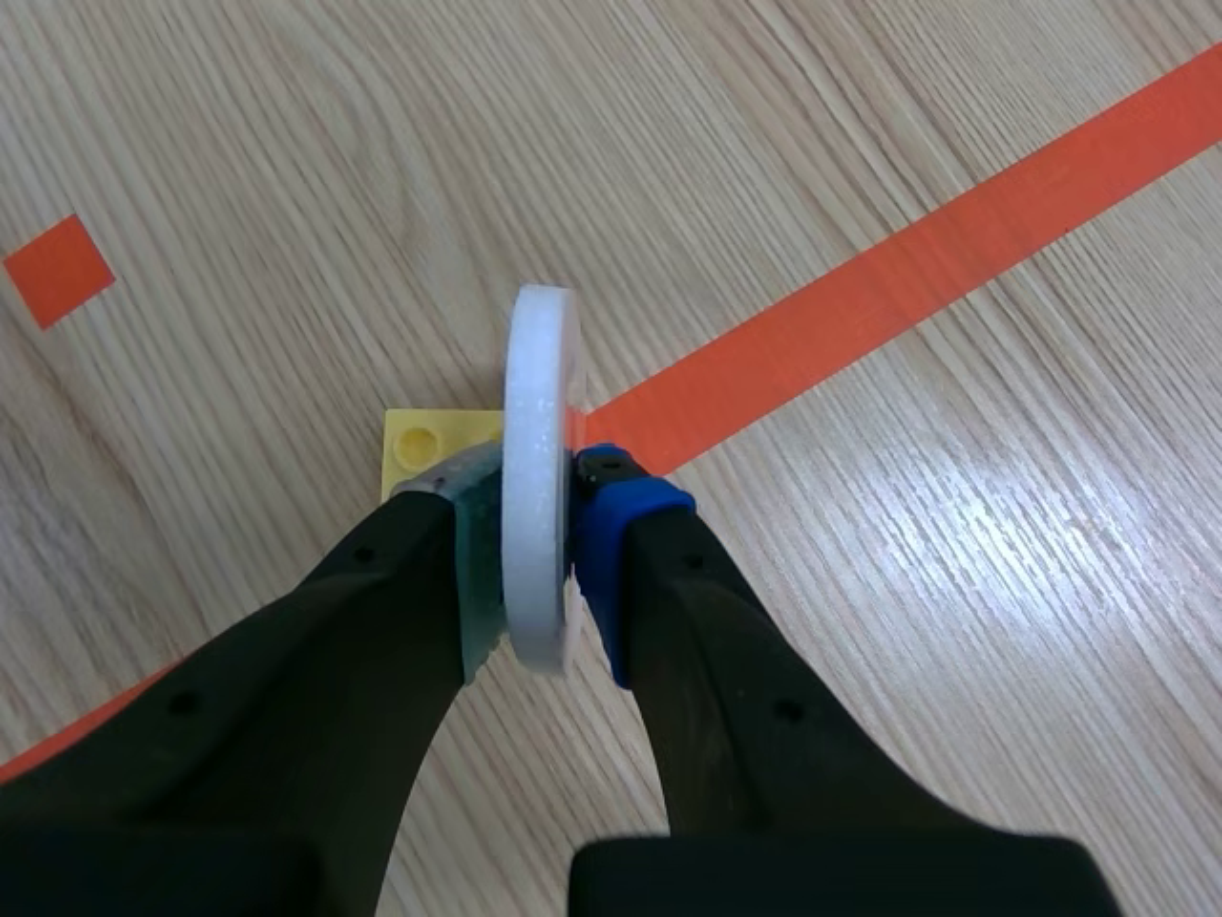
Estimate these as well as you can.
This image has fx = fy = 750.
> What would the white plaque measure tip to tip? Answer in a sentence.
I make the white plaque about 5.3 cm.
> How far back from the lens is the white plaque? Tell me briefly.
Close to 9.6 cm.
